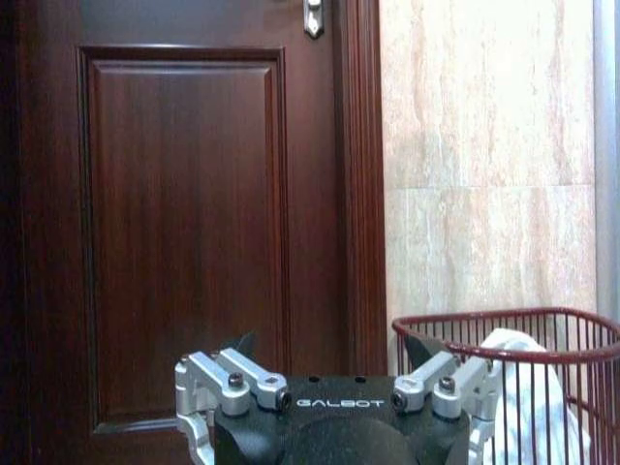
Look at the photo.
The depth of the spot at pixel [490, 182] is 668 mm.
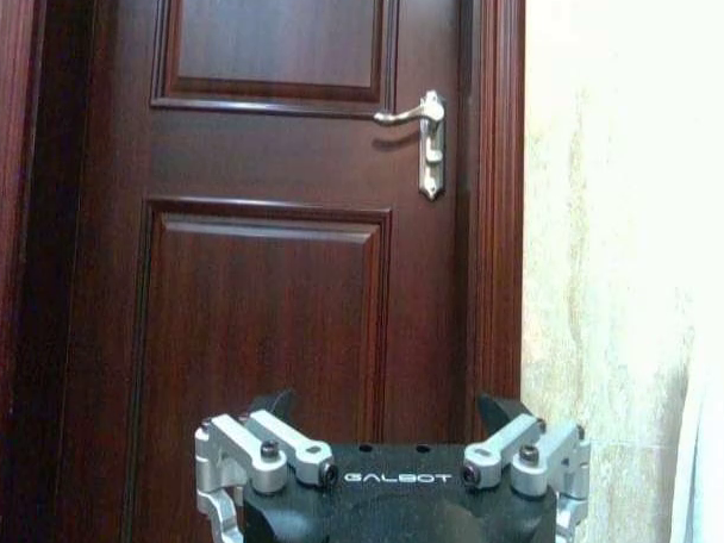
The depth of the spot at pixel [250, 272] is 681 mm.
